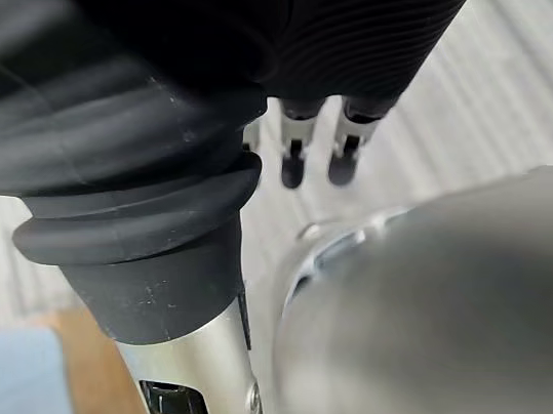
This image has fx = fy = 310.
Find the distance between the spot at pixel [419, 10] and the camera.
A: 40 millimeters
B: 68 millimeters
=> B
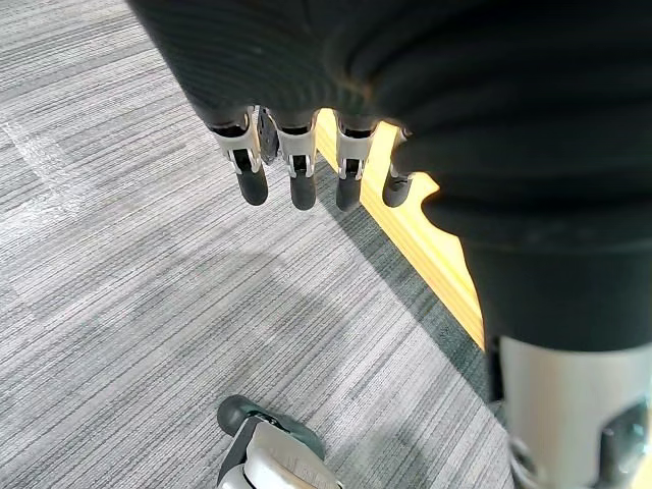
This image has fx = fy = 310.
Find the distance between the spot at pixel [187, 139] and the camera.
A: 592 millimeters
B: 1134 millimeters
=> A
